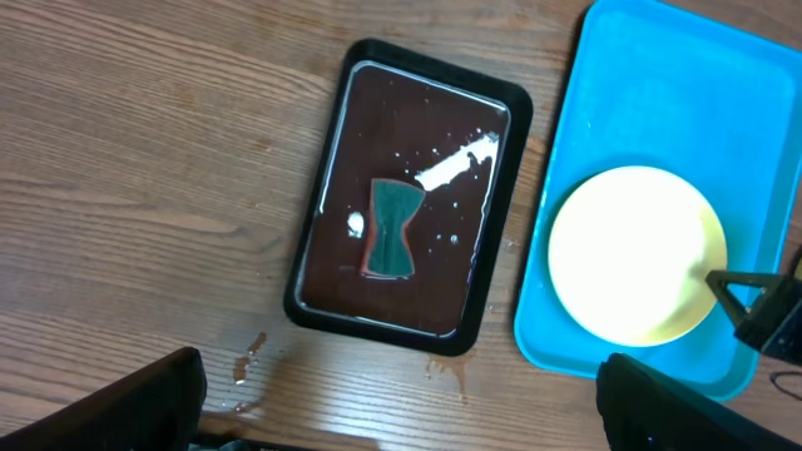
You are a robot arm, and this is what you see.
The lateral offset of the black tray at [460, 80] from the gripper fingertips is 2 in right.
Measured from the fingertips, the pale yellow-green plate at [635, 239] is 17 in away.
From the viewpoint of this photo, the black tray is 16 in away.
From the wrist cam's viewpoint, getting the tool on the black tray means going up.
